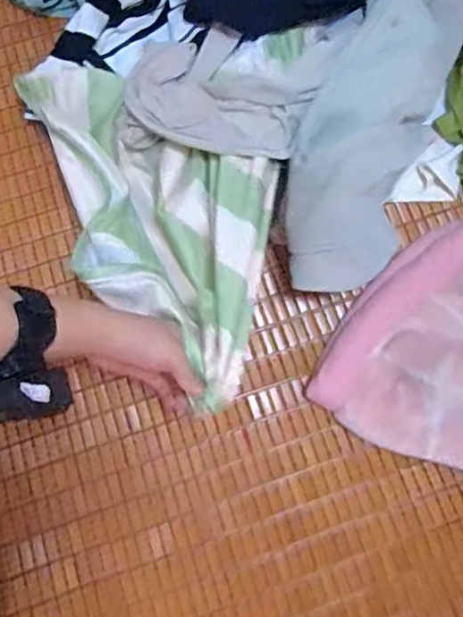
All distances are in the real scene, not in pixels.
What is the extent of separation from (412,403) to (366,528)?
0.15m

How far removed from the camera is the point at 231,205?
66.5 cm

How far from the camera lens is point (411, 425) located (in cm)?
76.2

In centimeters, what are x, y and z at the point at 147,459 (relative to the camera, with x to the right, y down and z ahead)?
(-10.3, 16.3, 76.4)

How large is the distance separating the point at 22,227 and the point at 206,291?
0.30m

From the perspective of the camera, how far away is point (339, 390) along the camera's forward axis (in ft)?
2.51

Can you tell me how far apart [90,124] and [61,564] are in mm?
501

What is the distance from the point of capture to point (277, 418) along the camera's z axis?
0.79m

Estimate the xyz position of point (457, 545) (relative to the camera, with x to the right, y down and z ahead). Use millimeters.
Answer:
(242, 244, 791)

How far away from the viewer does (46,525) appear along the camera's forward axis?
0.75 metres

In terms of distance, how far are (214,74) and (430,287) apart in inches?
14.27

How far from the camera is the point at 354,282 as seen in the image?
0.70 m

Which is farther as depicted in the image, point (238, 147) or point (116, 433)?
point (116, 433)

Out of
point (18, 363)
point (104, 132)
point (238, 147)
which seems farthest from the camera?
point (104, 132)

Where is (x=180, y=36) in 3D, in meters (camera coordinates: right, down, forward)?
(-0.065, -0.351, 0.727)

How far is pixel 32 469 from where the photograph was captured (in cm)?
74.8

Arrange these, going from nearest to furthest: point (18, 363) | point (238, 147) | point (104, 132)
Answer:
point (18, 363), point (238, 147), point (104, 132)

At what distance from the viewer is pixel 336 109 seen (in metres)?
0.64

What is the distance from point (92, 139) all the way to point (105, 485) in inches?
15.86

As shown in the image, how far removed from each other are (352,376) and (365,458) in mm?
92

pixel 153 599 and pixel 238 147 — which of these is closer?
pixel 238 147

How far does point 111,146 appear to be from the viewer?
741 mm
